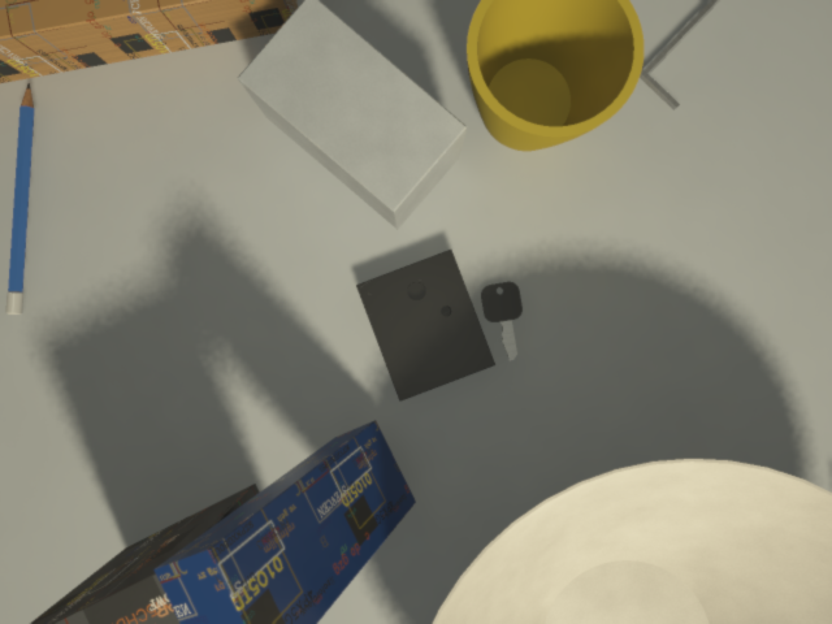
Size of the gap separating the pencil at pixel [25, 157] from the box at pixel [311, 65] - 0.131 m
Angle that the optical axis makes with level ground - 89°
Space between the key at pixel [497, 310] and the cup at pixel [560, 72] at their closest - 0.073 m
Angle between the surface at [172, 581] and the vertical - 66°
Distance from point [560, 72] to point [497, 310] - 0.139 m
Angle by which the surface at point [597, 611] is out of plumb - 90°
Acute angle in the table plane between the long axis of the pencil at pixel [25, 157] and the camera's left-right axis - 87°
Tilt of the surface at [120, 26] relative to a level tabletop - 90°
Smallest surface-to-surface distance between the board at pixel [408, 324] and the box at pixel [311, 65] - 0.022 m
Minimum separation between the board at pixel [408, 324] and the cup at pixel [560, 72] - 0.064 m
